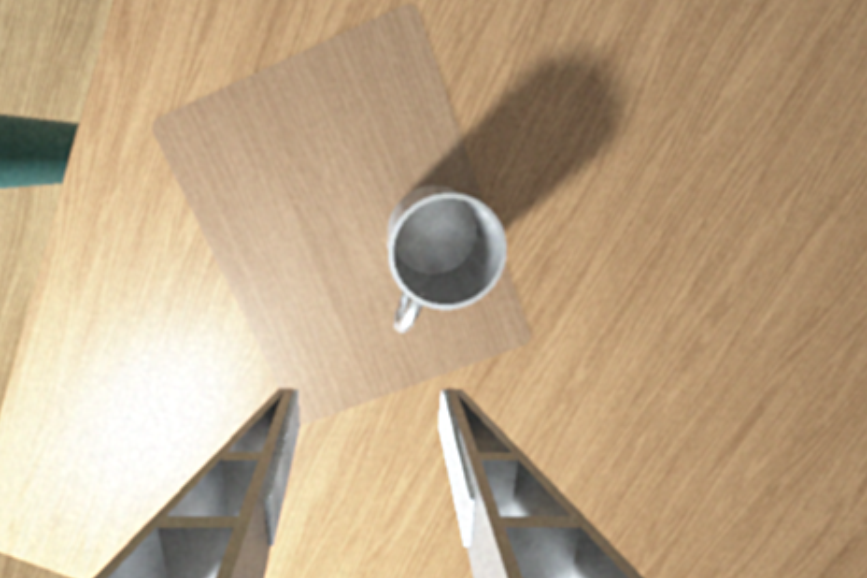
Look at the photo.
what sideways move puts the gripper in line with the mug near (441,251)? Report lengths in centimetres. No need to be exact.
Right 6 centimetres
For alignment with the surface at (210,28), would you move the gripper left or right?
Left
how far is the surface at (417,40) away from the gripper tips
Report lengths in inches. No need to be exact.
Around 13 inches
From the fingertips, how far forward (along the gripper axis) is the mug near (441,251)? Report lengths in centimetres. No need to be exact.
Around 29 centimetres
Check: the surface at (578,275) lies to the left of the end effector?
Nope
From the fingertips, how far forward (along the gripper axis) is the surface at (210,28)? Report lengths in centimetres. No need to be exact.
Around 32 centimetres
